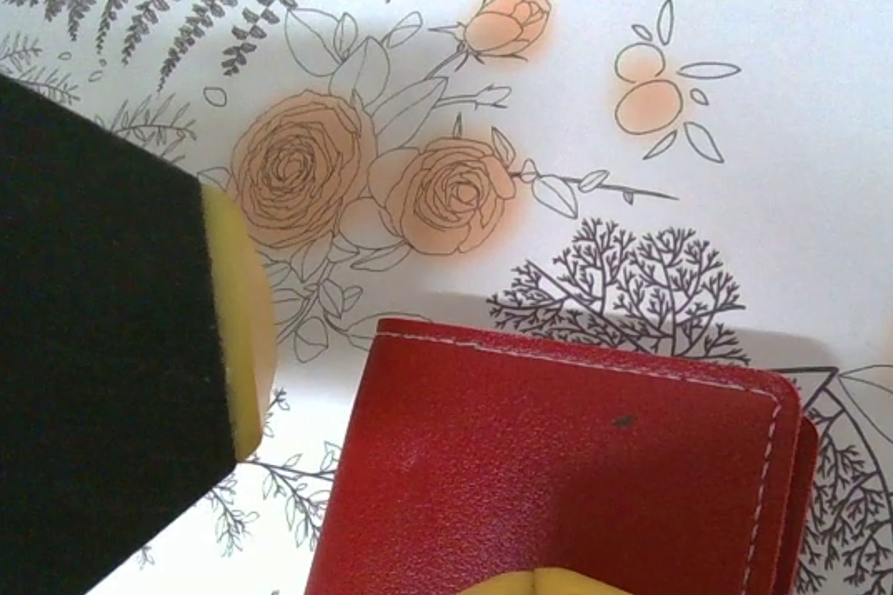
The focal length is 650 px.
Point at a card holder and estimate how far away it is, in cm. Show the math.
Location: (557, 459)
Endpoints: (331, 496), (796, 562)
Apparent span = √((796 − 331)² + (562 − 496)²) = 470 px
Physical span ≈ 7.1 cm
Distance from the camera = focal length × physical span ÷ apparent span = 650 × 7.1 ÷ 470 = 9.8 cm
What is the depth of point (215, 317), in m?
0.082
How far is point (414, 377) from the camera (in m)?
0.103
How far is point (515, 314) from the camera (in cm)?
11.1
